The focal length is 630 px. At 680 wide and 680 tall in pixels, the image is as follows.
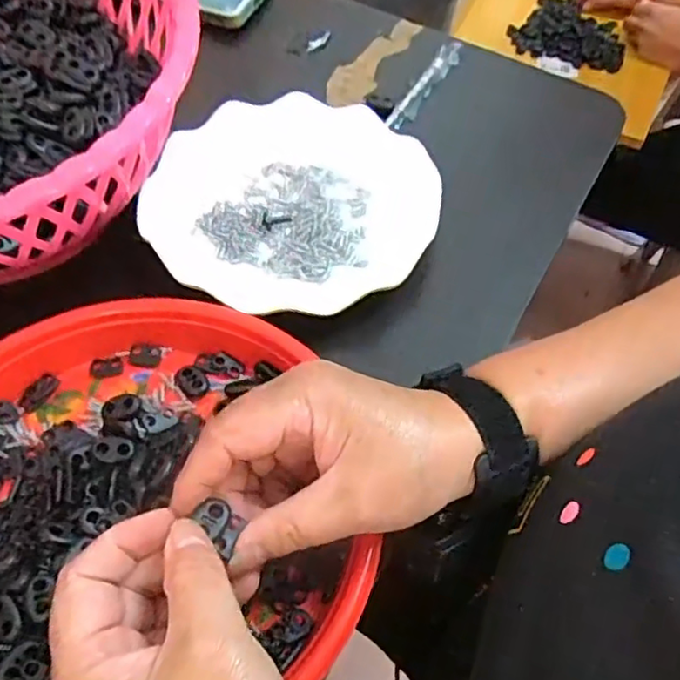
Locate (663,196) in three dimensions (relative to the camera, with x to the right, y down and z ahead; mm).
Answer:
(504, -216, 989)

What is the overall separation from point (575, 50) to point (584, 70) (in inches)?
1.29

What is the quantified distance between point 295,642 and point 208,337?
176mm

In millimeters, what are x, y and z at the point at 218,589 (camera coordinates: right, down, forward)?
(-42, 88, 210)

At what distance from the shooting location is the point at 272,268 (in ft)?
1.34

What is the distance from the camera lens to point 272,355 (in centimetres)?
35.8

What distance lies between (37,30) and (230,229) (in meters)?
0.18

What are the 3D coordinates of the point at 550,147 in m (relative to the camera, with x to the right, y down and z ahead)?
(0.167, -0.147, 0.513)

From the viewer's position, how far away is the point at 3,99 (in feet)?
1.28

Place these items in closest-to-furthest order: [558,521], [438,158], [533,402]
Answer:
[558,521] → [533,402] → [438,158]

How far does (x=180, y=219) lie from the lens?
16.79 inches

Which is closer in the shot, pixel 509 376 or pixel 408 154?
pixel 509 376

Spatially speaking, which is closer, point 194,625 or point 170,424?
point 194,625

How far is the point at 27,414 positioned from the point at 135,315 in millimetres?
80

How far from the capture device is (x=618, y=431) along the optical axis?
24.1 cm

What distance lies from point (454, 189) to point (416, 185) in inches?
3.51

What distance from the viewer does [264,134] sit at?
0.47 meters

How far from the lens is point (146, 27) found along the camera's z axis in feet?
1.45

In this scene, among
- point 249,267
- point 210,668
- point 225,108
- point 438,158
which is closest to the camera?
point 210,668

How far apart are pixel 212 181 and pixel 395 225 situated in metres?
0.13

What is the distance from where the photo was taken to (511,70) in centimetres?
53.9

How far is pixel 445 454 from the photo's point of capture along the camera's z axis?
25.7 centimetres

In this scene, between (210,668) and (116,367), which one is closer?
(210,668)
